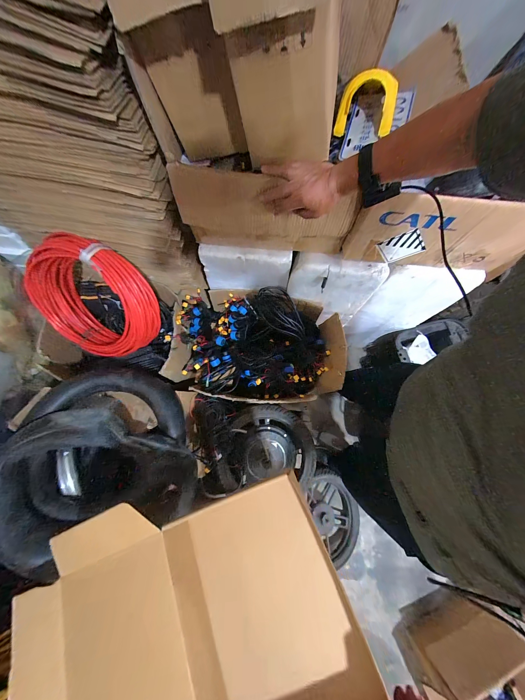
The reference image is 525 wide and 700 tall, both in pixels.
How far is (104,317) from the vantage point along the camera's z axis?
2.992 feet

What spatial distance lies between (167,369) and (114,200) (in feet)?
1.597

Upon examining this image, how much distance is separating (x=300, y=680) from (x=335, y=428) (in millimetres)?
851

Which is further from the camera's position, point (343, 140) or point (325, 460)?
point (325, 460)

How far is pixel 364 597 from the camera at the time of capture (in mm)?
980

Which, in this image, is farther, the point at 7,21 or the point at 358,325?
the point at 358,325

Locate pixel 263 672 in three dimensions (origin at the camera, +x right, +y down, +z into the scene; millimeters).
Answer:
(2, 572, 424)

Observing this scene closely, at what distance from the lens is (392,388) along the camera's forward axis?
3.921 feet

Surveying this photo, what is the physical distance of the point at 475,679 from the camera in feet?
2.423

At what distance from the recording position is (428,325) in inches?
40.70

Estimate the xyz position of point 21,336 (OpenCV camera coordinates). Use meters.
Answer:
(-0.847, -0.048, 0.840)

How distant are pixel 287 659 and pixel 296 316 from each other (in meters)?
0.849

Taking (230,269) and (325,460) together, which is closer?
(230,269)

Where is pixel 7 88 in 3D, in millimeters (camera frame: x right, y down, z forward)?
(-414, -424, 389)

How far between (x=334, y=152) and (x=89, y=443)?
0.948 metres

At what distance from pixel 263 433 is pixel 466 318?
0.945 meters

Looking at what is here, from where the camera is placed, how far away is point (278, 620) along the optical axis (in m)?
0.496

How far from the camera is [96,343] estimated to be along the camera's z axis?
84.1 cm

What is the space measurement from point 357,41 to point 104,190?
2.050 ft

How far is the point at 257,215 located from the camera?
21.66 inches

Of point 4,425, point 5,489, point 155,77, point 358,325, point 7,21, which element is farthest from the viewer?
point 358,325

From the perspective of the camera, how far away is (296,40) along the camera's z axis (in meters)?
0.325

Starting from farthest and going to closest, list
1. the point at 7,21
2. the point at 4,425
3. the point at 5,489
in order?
the point at 4,425 → the point at 5,489 → the point at 7,21
